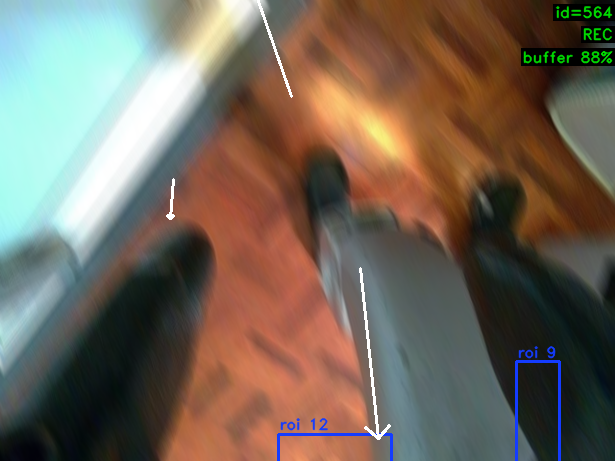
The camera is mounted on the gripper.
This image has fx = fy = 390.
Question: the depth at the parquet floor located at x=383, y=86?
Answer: The parquet floor located at x=383, y=86 sits about 24.0 inches away.

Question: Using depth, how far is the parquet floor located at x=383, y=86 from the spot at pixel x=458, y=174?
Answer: Best guess: 7.5 inches.

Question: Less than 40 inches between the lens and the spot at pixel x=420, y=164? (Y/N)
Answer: Y

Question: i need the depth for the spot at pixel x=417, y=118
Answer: Around 24.6 inches.

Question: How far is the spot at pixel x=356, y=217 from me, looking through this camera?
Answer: The spot at pixel x=356, y=217 sits about 18.3 inches away.

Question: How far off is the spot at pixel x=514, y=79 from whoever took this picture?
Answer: The depth is 24.1 inches.

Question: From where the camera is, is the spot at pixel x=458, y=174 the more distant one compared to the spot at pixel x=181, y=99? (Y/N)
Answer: Y

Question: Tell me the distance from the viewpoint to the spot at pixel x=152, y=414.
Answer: Depth: 2.6 inches.

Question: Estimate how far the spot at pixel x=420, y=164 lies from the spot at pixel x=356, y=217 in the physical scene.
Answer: It's about 9.4 inches.

